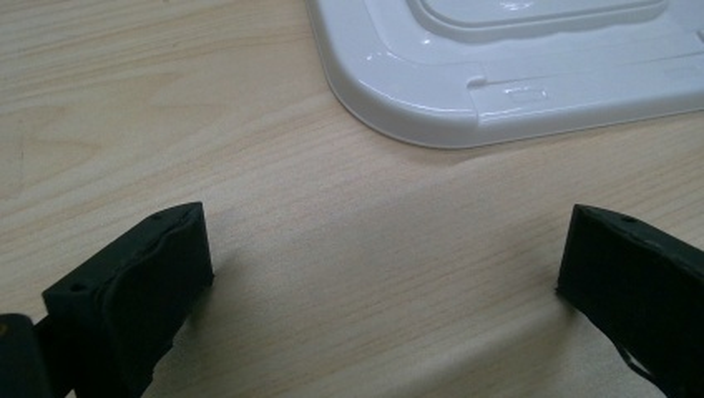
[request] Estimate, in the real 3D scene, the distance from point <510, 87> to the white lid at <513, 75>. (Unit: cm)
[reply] about 0.5 centimetres
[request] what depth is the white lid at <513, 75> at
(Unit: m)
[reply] about 0.118 metres
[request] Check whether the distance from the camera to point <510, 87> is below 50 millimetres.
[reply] no
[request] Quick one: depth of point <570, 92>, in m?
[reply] about 0.117 metres
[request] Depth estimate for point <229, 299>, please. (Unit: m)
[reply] about 0.098 metres
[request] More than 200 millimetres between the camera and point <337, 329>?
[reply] no
